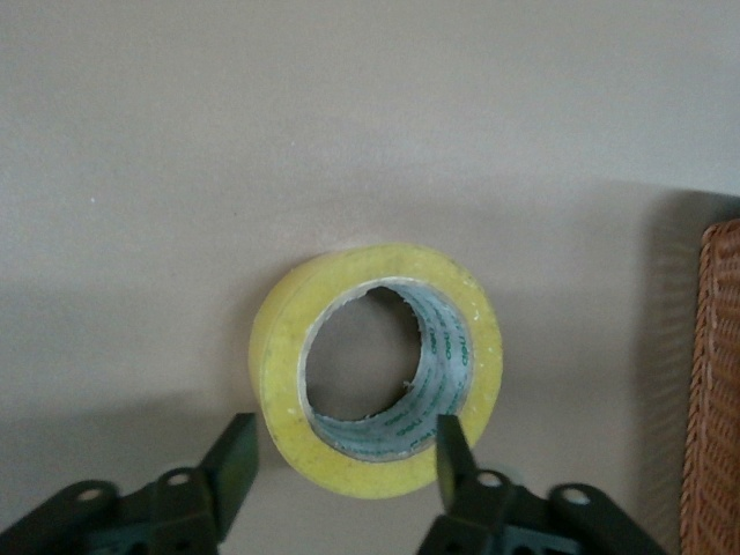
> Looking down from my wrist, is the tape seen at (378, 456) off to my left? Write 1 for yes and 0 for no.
0
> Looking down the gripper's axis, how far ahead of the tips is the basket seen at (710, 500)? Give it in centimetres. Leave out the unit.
10.4
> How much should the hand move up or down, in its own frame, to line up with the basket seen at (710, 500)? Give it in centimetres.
8.2 down
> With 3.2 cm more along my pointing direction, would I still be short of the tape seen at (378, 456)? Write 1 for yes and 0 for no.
0
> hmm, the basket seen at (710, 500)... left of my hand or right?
right
